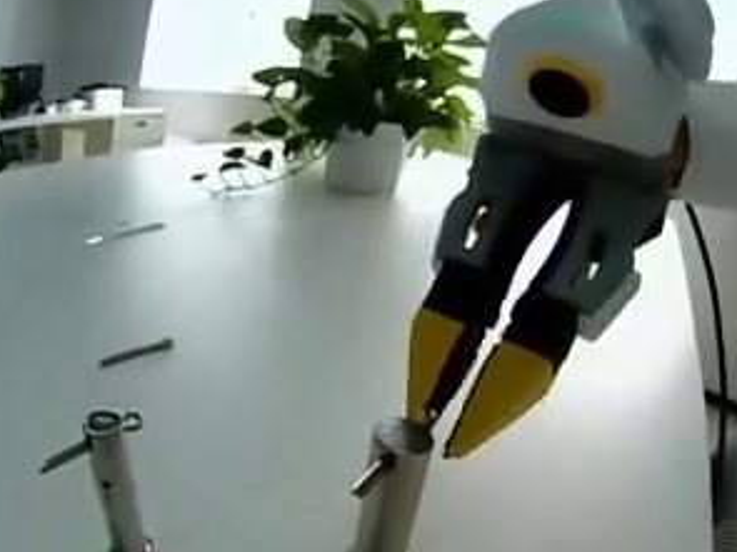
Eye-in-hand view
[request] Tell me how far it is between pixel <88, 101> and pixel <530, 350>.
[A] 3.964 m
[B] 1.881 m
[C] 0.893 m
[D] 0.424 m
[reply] A
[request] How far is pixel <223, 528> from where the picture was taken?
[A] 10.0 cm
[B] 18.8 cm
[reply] B
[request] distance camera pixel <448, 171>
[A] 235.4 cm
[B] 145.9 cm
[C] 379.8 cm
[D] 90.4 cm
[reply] B
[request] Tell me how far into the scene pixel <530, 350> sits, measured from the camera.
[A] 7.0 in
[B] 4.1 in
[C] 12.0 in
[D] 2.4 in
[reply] A
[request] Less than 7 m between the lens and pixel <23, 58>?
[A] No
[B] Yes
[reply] B
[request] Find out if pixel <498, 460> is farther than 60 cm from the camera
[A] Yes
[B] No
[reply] B
